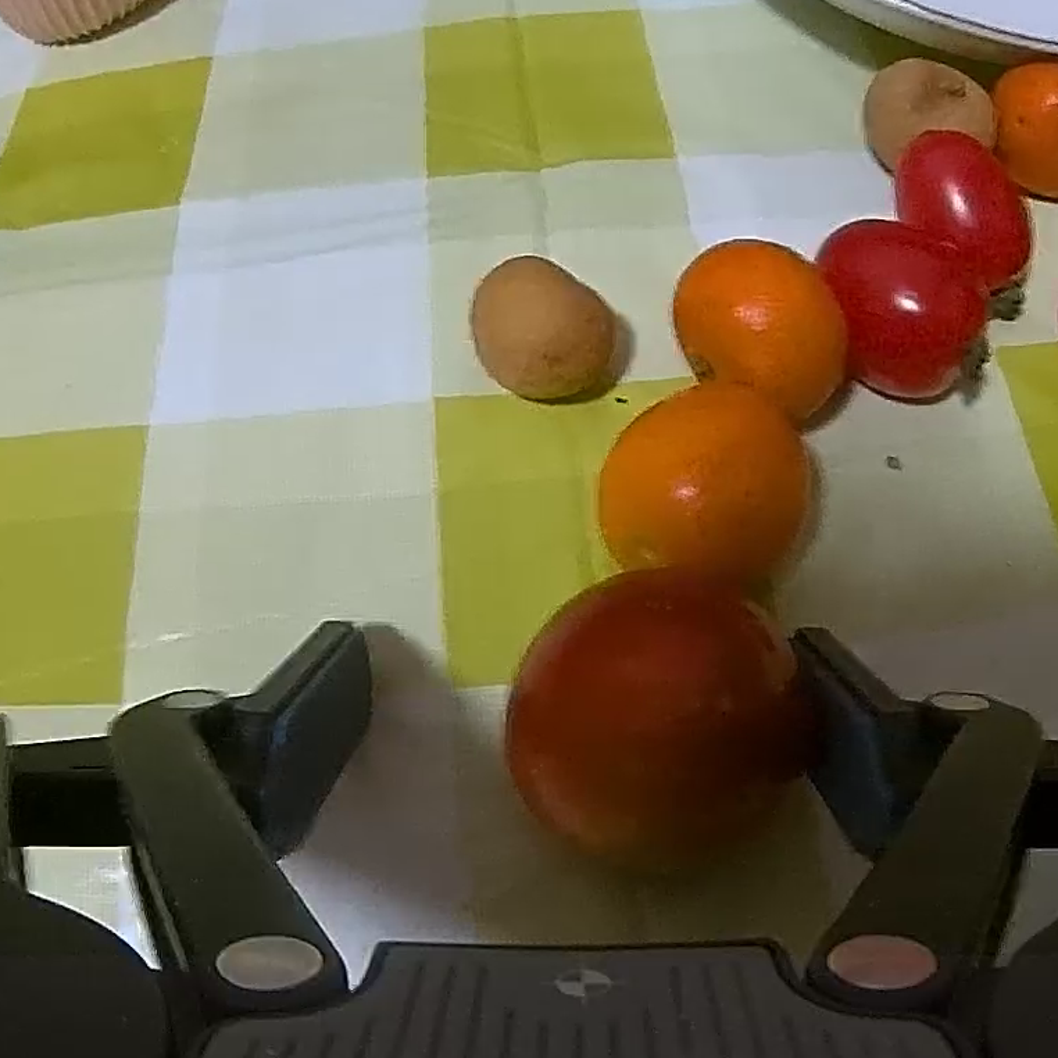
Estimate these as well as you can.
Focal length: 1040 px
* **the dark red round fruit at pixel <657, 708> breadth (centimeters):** 4.1
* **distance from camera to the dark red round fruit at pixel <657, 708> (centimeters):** 12.8
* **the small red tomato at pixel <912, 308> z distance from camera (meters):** 0.181
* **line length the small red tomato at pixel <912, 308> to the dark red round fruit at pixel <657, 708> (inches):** 3.6
